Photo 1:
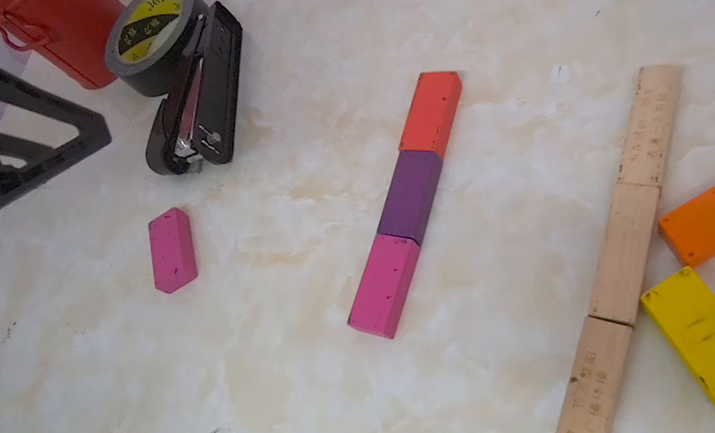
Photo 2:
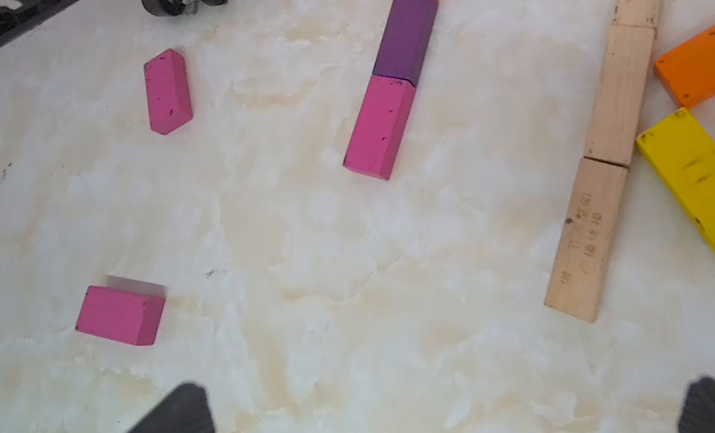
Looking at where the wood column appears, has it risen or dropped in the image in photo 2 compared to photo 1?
risen
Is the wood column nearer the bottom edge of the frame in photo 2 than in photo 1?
no
